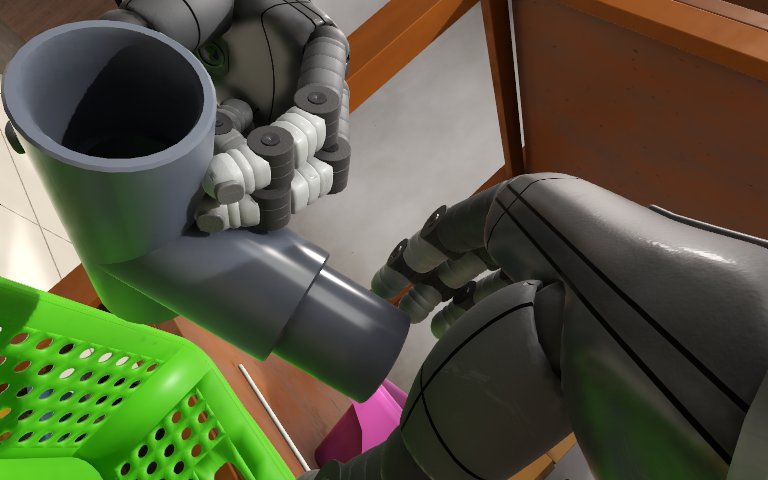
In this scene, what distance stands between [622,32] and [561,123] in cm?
21.7

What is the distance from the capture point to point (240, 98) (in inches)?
7.74

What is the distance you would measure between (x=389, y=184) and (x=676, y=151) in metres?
2.24

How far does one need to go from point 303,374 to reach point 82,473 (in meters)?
0.42

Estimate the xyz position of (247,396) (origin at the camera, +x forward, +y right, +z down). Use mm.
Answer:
(456, -129, 148)

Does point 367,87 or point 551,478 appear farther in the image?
point 551,478

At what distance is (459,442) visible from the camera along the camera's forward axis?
0.08m

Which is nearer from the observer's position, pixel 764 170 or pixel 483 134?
pixel 764 170

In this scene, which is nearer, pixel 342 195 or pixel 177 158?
pixel 177 158

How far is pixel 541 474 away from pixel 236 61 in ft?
6.03

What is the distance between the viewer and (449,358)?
81 millimetres

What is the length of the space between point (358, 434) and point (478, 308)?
420 mm

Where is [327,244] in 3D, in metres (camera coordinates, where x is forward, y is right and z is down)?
(2.732, -0.320, 0.025)

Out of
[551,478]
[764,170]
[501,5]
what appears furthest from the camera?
[551,478]

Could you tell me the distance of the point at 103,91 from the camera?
0.12 meters

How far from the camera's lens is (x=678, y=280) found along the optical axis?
0.194ft

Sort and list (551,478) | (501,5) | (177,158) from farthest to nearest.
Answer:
(551,478) → (501,5) → (177,158)

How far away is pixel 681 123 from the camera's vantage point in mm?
551

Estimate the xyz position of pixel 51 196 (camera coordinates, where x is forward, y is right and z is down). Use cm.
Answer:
(11.0, -7.6, -1.0)

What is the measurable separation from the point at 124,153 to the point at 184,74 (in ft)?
0.14

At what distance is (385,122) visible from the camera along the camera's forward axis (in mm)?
3037

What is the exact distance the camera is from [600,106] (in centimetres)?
63.8

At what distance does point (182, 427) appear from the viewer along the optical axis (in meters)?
0.33
